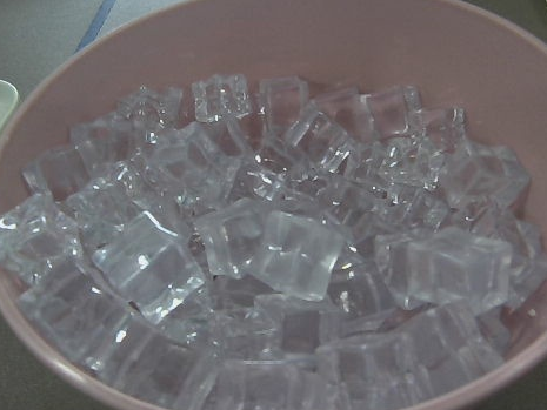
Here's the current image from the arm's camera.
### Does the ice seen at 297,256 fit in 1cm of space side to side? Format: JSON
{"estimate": false}

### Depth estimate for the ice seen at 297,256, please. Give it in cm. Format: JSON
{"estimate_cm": 18.2}

